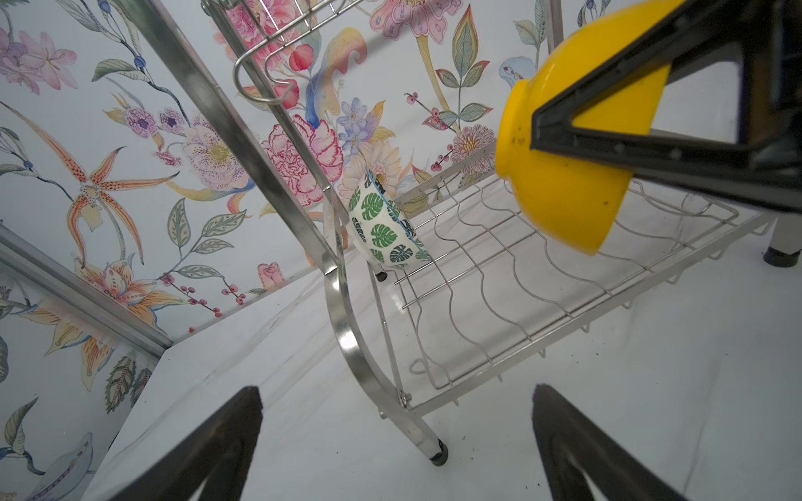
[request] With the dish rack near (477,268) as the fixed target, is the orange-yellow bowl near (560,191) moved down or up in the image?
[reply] Down
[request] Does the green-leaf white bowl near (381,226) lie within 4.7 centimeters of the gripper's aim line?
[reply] Yes
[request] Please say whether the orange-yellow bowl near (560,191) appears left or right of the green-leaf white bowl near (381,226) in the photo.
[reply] Right
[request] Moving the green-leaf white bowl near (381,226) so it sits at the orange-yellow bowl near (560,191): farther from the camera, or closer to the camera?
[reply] Closer
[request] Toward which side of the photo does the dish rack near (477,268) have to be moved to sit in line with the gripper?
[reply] Left
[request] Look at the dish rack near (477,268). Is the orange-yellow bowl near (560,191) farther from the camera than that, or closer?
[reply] Closer
